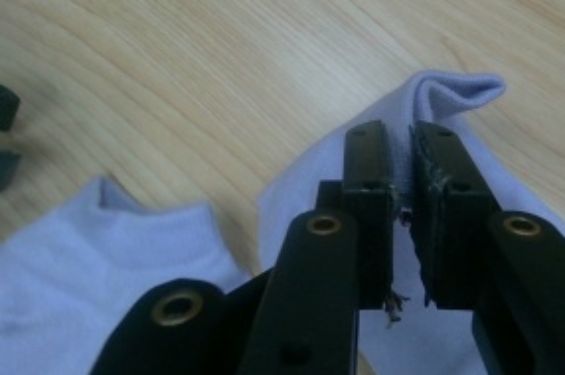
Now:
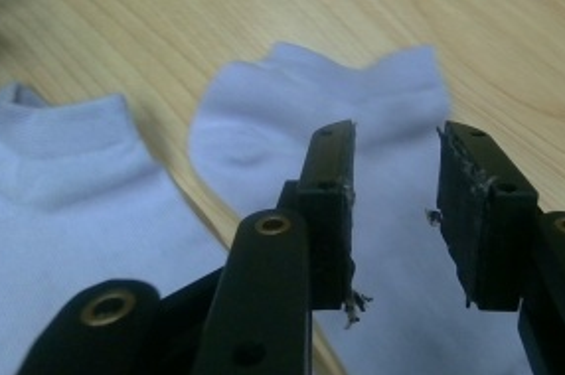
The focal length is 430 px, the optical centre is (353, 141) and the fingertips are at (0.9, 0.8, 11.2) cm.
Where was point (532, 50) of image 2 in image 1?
out of view
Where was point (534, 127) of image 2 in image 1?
out of view
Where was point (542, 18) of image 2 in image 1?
out of view
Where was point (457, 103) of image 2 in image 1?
[519, 176]
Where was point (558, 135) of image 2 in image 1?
out of view
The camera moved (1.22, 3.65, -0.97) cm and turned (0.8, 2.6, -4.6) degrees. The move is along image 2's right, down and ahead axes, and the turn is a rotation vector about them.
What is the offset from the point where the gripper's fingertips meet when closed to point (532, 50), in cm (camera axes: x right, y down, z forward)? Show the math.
Same point in image 1: out of view, so can't triangulate
Depth ≈ 19.0 cm
Right of the camera = (x - centre x) * depth / focal length = (532 - 353) * 19.0 / 430 = 7.9 cm
Down from the camera = (y - centre y) * depth / focal length = (50 - 141) * 19.0 / 430 = -4.0 cm
Offset = (right, down, depth) - fingertips = (7.9, -4.0, 19.0) - (0.9, 0.8, 11.2) = (7.0, -4.8, 7.8) cm
Would the fingertips close on that exact spot? no
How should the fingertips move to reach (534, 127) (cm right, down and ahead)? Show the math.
Same point in image 1: out of view, so can't triangulate
Depth ≈ 17.5 cm
Right of the camera = (x - centre x) * depth / focal length = (534 - 353) * 17.5 / 430 = 7.4 cm
Down from the camera = (y - centre y) * depth / focal length = (127 - 141) * 17.5 / 430 = -0.6 cm
Offset = (right, down, depth) - fingertips = (7.4, -0.6, 17.5) - (0.9, 0.8, 11.2) = (6.5, -1.4, 6.3) cm
Would the fingertips close on that exact spot? no
